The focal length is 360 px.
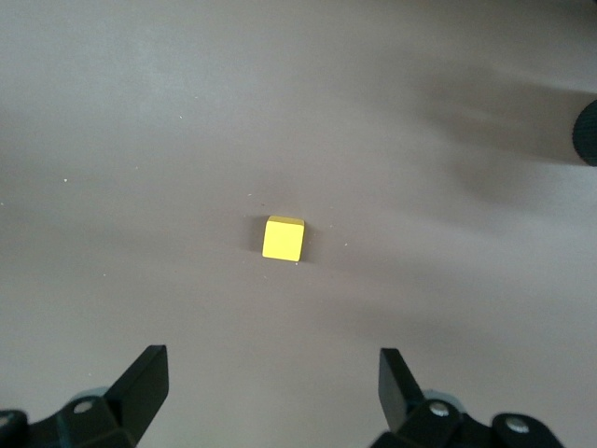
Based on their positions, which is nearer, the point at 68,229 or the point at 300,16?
the point at 300,16

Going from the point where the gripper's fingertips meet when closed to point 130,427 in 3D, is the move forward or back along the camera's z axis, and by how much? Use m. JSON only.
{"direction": "back", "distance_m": 0.046}

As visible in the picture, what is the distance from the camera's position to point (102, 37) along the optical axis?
1.575 ft

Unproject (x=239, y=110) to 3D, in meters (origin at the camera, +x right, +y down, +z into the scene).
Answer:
(-0.085, -0.158, 0.495)

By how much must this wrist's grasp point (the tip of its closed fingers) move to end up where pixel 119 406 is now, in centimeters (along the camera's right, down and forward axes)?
(-4.6, -0.3, -5.1)

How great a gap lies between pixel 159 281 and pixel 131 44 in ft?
1.096

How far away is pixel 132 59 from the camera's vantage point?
484mm

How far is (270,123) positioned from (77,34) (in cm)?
28.2

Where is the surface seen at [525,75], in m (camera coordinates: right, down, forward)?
(0.302, -0.202, 0.481)

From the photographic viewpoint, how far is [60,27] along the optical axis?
47.8 cm

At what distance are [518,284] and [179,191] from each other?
0.517 meters

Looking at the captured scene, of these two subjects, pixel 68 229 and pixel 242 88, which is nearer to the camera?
pixel 242 88

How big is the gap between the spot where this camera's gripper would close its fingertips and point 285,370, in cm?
43.7

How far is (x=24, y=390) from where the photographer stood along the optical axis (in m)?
0.580

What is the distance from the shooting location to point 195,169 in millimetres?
511

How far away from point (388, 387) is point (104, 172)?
0.511 meters

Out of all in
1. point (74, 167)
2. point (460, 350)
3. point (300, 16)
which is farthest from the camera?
point (460, 350)

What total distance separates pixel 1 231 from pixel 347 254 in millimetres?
515

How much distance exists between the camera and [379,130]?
49.7 cm

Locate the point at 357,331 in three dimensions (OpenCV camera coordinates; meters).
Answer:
(0.087, 0.163, 0.553)

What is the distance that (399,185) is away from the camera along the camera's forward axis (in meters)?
0.511

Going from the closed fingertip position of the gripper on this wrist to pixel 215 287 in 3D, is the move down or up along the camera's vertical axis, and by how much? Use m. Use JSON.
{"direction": "down", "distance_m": 0.034}

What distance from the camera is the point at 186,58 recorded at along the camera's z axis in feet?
1.585

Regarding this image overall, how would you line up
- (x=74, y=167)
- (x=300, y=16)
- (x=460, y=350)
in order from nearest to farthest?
1. (x=300, y=16)
2. (x=74, y=167)
3. (x=460, y=350)

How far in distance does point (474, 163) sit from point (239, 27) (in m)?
0.371

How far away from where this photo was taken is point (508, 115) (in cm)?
49.1

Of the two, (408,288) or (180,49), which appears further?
(408,288)
